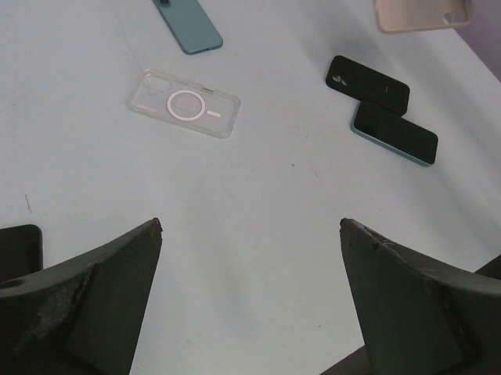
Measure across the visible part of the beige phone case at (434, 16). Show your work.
Real span ≈ 14.4 cm
Opposite edges: (376, 16), (471, 16)
Span in pixels = 471 − 376 = 95 px
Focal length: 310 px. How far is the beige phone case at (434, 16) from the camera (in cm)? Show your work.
Distance from the camera = focal length × real span / span in pixels = 310 × 14.4 / 95 = 47.0 cm
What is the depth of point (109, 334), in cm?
9.6
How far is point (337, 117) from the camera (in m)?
0.500
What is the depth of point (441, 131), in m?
0.534
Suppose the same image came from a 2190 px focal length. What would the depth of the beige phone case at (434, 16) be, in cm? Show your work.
Distance from the camera = focal length × real span / span in pixels = 2190 × 14.4 / 95 = 332.0 cm
